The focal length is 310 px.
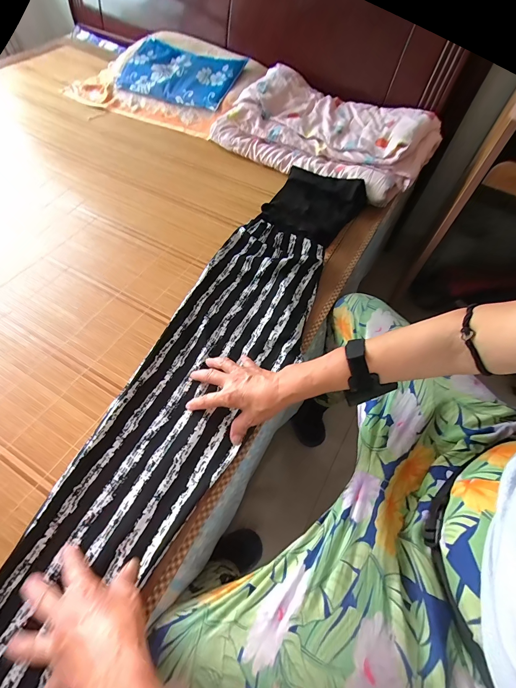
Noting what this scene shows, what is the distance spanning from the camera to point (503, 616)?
0.820 ft

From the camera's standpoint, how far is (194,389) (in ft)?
1.712

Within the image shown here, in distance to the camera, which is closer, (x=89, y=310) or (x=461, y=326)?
(x=461, y=326)

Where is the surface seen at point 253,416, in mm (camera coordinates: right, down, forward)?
(-6, 102, 436)

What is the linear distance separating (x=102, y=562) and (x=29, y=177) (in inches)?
36.54

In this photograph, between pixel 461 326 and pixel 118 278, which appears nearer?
pixel 461 326

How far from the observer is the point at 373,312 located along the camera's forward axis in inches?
22.48

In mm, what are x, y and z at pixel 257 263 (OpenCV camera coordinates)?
(0, -162, 629)

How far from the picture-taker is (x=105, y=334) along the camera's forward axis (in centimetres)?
56.9

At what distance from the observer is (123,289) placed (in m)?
0.621

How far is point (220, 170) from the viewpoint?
0.837 meters

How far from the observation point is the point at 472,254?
44.86 inches

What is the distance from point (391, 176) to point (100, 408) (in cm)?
76.5

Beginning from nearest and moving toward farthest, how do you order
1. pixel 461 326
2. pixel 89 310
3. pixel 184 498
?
pixel 461 326 < pixel 184 498 < pixel 89 310

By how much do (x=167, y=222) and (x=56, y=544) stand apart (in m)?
0.625

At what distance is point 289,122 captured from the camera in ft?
2.611

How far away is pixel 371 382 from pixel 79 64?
1.510 meters

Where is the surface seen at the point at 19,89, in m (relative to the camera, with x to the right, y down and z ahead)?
(-0.778, -0.830, 1.019)

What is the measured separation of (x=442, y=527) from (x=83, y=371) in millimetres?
551

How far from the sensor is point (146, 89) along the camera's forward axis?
96.6cm

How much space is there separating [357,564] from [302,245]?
1.767 ft

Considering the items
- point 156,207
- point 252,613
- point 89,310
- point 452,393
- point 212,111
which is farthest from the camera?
point 212,111

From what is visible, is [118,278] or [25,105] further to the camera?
[25,105]
